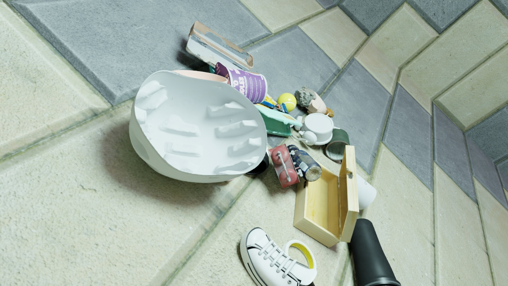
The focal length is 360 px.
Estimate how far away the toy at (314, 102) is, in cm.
133.4
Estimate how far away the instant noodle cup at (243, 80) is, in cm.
101.6
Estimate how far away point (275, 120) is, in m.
1.03
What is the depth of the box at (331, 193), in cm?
99.5
